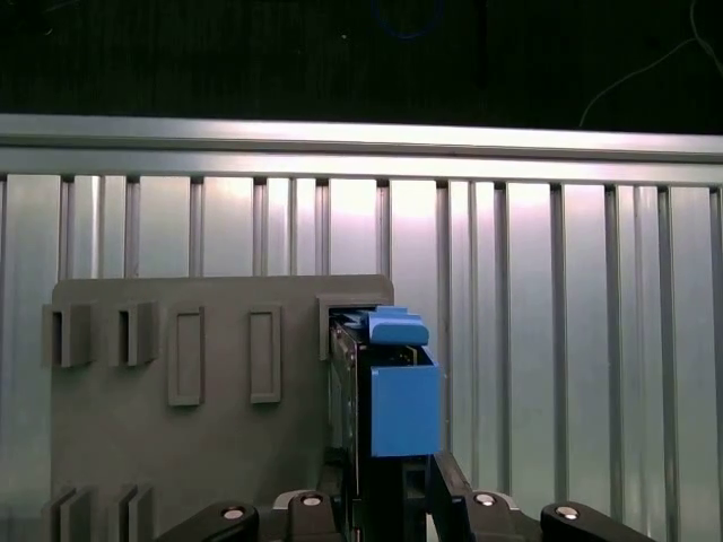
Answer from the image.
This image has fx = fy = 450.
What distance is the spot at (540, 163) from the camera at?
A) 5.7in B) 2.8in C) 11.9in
C) 11.9in
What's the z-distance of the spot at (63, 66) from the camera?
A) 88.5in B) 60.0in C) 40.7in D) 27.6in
C) 40.7in
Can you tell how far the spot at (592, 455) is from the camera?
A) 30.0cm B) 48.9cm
A) 30.0cm
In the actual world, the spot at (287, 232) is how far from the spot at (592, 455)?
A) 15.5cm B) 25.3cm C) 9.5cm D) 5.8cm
B) 25.3cm
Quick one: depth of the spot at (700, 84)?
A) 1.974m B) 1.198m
B) 1.198m
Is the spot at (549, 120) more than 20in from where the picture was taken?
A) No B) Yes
B) Yes
